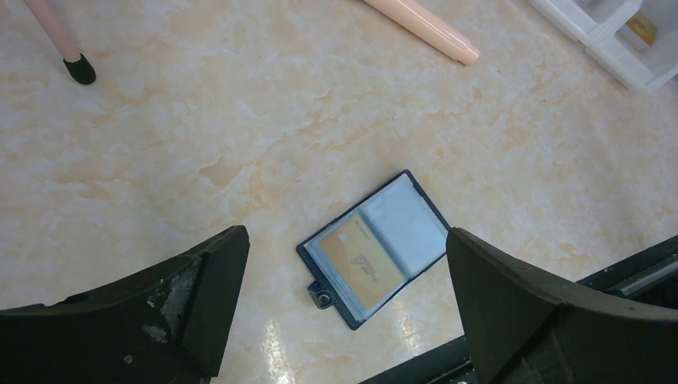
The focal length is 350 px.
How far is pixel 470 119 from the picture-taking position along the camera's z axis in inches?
18.04

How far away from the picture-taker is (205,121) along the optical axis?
362mm

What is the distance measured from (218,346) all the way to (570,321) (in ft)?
0.34

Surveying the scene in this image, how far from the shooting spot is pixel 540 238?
17.48 inches

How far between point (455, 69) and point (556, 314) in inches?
18.02

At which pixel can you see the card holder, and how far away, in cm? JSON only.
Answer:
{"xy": [374, 250], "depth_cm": 36.5}

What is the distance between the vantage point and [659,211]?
1.691 feet

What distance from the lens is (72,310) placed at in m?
0.06

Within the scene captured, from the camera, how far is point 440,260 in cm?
39.8

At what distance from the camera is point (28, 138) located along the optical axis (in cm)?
31.4

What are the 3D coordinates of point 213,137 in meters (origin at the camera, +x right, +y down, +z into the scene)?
(-0.137, -0.057, 0.361)

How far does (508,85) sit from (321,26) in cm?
27.6

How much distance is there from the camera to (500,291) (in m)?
0.10

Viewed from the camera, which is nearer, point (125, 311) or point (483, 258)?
point (125, 311)

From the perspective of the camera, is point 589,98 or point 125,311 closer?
point 125,311

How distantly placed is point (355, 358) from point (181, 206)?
0.23m

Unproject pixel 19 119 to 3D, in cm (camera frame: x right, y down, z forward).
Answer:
(-30.0, -6.7, 31.6)

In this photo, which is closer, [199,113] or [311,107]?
[199,113]
